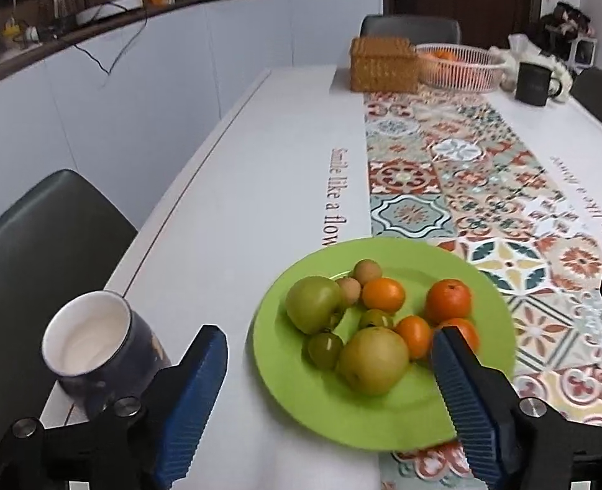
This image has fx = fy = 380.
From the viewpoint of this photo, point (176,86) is 145.9 cm away.
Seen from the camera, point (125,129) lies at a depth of 115.3 cm.
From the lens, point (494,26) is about 186.9 cm away.
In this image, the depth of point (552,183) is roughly 48.1 cm.
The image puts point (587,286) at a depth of 32.4 cm.
